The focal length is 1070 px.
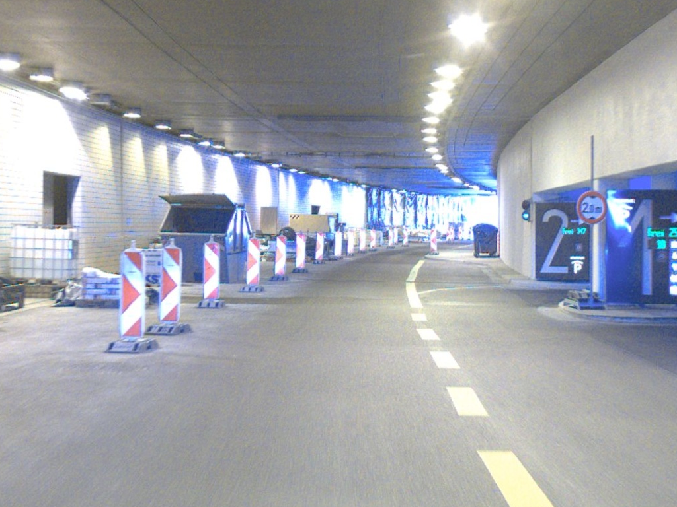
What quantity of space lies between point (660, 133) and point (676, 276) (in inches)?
182

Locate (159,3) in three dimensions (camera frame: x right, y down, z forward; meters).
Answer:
(-2.52, -3.36, 15.00)

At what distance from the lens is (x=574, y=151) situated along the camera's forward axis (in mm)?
22742

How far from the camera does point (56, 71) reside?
21746mm

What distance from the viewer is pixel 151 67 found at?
2097cm

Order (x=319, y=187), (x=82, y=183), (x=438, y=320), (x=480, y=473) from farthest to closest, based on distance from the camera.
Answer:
(x=319, y=187) → (x=82, y=183) → (x=438, y=320) → (x=480, y=473)

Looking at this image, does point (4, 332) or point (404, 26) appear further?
point (404, 26)

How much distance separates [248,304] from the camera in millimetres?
20781

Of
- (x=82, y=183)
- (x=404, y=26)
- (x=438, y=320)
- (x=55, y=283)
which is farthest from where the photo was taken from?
(x=82, y=183)

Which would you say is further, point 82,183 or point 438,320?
point 82,183

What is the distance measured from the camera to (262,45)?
18233mm

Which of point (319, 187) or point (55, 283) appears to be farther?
point (319, 187)

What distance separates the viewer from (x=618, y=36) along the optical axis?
16.8 metres

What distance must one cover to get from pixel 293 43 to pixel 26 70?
22.4 ft

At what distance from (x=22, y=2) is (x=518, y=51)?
830 cm

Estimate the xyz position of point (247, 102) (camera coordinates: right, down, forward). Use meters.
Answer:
(-2.31, -3.67, 27.15)

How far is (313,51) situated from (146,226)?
15.7 metres

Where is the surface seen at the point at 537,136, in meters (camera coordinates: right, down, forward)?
(5.37, -3.00, 28.60)

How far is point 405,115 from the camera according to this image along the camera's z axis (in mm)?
29860

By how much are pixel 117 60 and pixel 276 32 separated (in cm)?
461

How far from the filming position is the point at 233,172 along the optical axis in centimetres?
4715

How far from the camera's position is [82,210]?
27.1m

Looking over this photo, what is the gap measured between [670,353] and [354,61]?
881 centimetres
